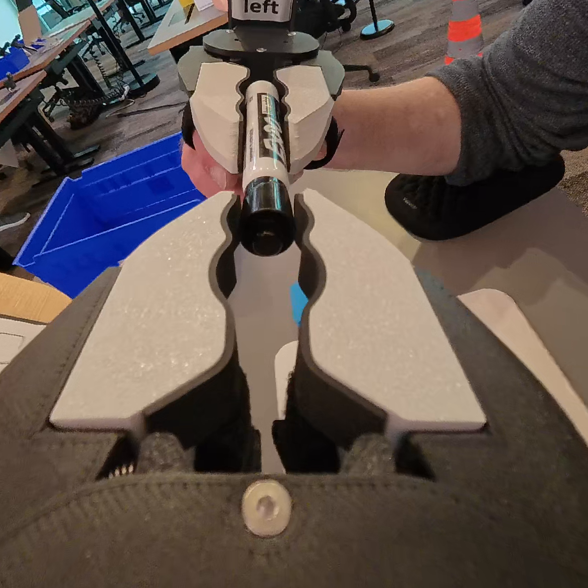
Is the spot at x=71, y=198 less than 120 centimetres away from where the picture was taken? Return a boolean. True
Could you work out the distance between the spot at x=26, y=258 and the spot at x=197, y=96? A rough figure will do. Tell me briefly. approx 48 centimetres
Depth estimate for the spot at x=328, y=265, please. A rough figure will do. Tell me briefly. Around 10 centimetres.
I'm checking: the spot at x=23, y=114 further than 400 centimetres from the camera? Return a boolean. False
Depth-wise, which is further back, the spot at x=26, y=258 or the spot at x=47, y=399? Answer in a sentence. The spot at x=26, y=258 is further.
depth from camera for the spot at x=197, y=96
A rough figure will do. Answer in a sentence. The depth is 18 centimetres.
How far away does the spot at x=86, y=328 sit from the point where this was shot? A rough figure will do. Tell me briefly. Estimated at 8 centimetres.
